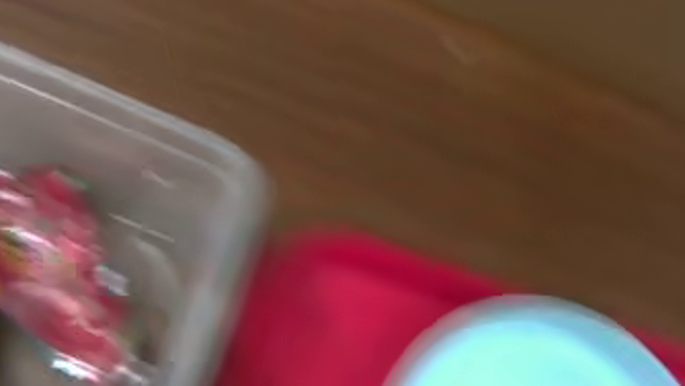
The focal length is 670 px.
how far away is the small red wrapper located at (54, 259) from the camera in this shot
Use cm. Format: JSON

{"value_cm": 28.8}

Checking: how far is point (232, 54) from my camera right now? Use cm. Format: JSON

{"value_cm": 38.1}

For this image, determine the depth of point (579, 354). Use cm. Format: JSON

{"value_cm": 34.6}

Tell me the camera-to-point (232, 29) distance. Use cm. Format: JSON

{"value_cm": 38.8}

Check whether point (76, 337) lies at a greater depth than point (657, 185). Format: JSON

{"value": false}

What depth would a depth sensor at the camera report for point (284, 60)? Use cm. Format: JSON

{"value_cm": 38.7}

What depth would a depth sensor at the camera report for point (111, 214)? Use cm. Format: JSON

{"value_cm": 32.6}

